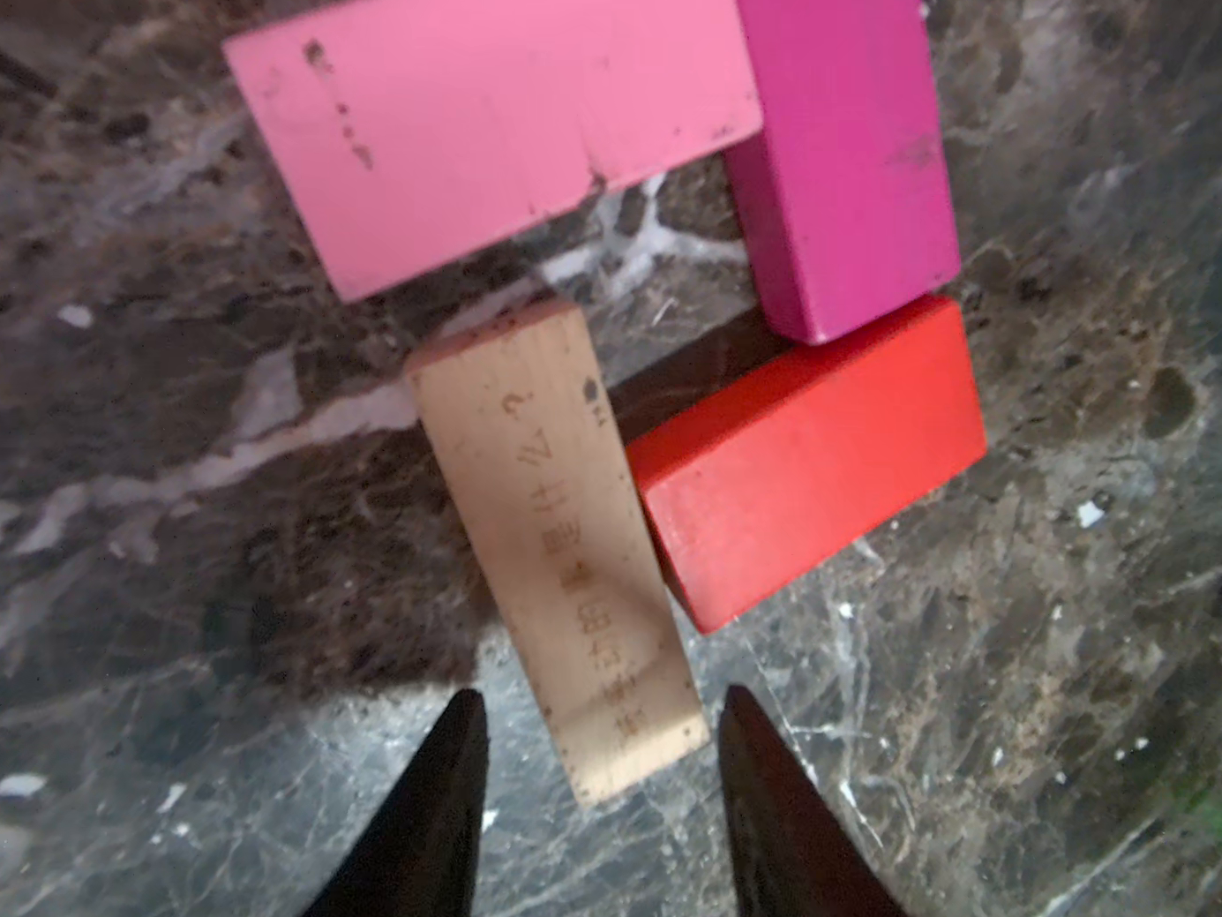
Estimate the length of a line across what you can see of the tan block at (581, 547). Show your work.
True size ≈ 2.5 cm
Edge pixels: (486, 580), (647, 526)
Apparent size = sqrt((647 - 486)^2 + (580 - 526)^2) = 170 px
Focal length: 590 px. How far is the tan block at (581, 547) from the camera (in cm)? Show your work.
Distance = focal length * true size / apparent size = 590 * 2.5 / 170 = 8.7 cm
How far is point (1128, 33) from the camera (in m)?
0.114
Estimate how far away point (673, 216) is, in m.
0.097
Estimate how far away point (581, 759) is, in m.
0.097
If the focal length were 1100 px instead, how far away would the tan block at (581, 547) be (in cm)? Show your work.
Distance = focal length * true size / apparent size = 1100 * 2.5 / 170 = 16.2 cm
